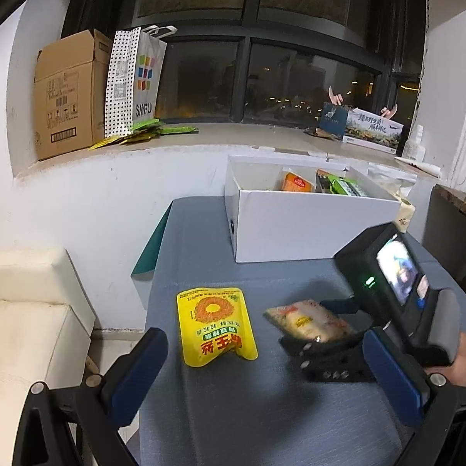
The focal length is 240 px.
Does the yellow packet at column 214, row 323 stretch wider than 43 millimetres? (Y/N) Y
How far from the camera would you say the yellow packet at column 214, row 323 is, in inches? Its depth is about 9.8 inches.
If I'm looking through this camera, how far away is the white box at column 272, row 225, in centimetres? Roughly 33.6 centimetres.
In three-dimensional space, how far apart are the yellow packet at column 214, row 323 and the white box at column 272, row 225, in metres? 0.161 metres
